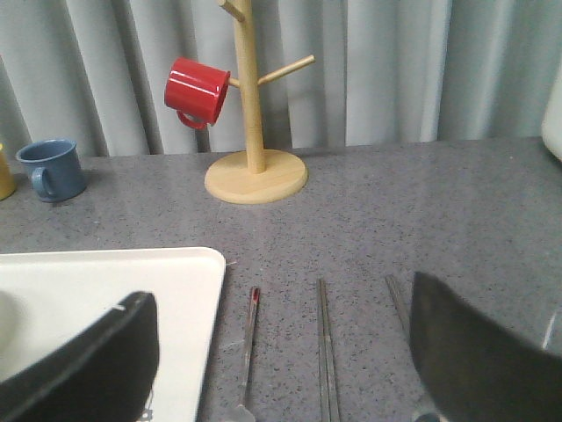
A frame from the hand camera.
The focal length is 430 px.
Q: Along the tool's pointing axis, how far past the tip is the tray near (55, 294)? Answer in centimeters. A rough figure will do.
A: approx. 28 cm
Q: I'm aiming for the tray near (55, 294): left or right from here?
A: left
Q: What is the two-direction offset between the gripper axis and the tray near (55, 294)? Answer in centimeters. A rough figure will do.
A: 23 cm to the left / 17 cm down
